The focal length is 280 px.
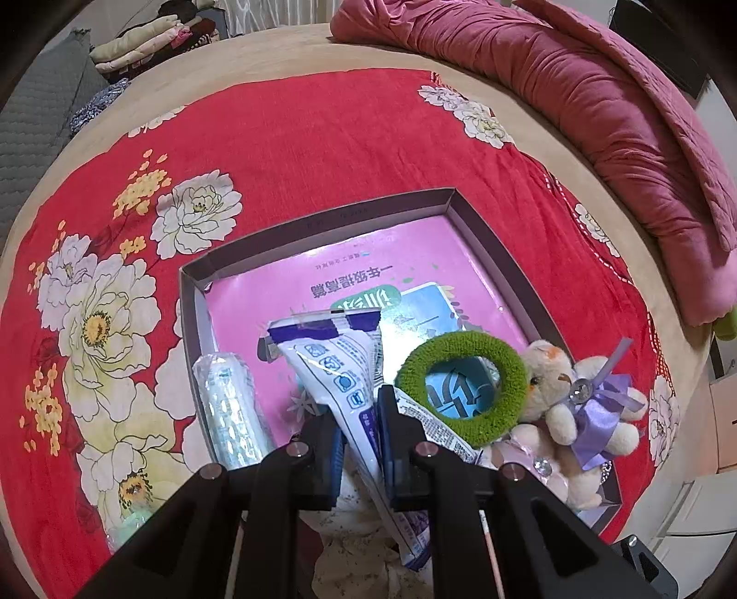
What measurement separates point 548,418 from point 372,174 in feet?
0.847

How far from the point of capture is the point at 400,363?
176 millimetres

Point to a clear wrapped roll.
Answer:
(231,406)

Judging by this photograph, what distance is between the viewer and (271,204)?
0.236 meters

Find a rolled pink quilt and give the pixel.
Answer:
(622, 106)

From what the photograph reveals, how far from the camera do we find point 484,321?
19.3 cm

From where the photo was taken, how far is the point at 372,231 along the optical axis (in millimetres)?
214

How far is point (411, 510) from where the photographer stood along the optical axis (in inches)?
2.49

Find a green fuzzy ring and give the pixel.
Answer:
(461,383)

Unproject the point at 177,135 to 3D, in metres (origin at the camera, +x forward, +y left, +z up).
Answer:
(0.270, 0.269, 0.266)

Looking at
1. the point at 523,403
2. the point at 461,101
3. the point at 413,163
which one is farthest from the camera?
the point at 461,101

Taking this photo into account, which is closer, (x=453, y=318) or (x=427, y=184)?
(x=453, y=318)

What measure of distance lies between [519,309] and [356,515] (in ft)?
0.585

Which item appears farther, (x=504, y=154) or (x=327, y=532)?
(x=504, y=154)

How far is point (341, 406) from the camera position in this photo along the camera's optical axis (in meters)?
0.095

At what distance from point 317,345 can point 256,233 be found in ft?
0.377

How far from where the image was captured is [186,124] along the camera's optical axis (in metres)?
0.278

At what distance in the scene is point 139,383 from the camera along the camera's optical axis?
16.2 centimetres

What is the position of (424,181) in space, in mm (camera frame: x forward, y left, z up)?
(257, -60, 142)

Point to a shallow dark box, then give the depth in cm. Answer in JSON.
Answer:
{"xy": [323, 217], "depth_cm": 18.9}

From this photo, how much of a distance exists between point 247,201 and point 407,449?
25.5cm
